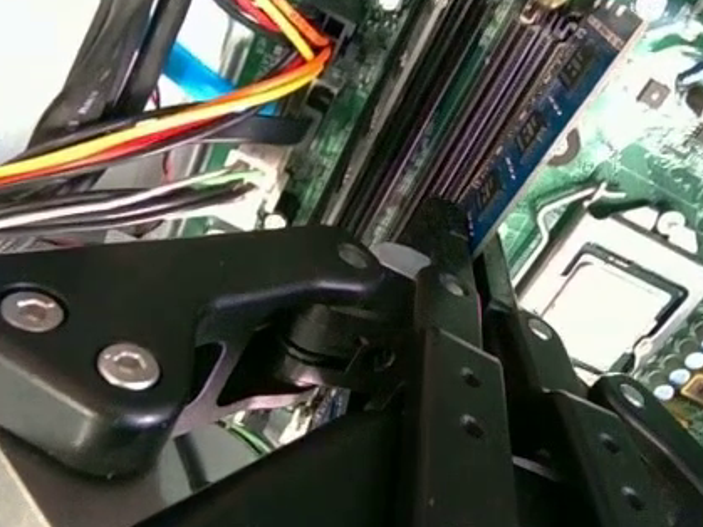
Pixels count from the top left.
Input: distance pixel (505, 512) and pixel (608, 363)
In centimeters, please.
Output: 13.8 centimeters.
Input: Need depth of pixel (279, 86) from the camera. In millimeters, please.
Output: 136 millimeters.
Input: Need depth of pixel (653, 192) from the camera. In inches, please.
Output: 6.8 inches.
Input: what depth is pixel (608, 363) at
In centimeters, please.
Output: 19.7 centimeters.
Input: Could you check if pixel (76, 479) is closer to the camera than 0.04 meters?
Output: Nope.
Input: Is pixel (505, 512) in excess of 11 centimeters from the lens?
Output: Nope.
